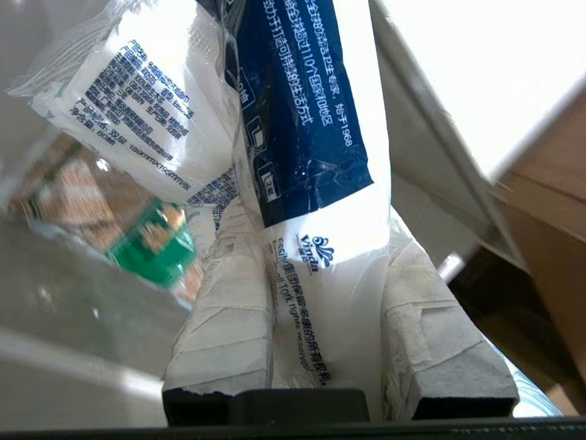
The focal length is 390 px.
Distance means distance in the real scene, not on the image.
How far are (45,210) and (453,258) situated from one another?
0.38 meters

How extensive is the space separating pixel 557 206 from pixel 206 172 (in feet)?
0.69

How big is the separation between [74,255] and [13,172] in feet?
0.27

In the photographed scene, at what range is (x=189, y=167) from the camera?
0.357 feet

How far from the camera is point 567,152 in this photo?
24.2 centimetres

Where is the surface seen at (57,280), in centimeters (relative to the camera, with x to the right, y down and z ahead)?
(-19.0, 4.9, 30.9)

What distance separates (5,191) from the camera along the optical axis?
0.30m

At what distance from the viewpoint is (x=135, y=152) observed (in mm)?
104

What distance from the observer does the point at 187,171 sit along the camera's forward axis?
109 mm

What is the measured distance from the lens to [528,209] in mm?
238

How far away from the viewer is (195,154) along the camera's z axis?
0.11 m

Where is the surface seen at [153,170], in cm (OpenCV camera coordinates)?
(-3.9, -1.4, 10.8)

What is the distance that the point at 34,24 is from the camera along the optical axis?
264mm

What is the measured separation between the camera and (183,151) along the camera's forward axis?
10.6cm

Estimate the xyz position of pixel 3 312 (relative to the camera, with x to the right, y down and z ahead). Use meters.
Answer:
(-0.190, 0.061, 0.250)
